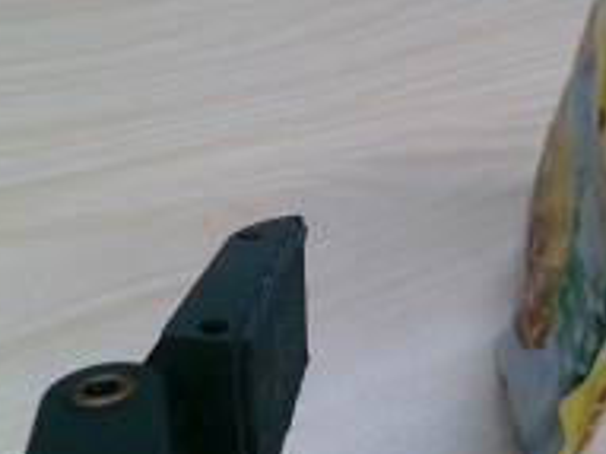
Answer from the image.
> How far apart, point to point, are point (414,93) and point (579,433)? In inches, please. A rough figure will do. Spell it out.
seven inches
> What's the range from the camera to point (268,290)? In inches, please. A rough figure will do. Spell it out.
four inches
> Quick one: depth of point (274,322)? In inches, please. A rough figure will do. Spell it out.
four inches
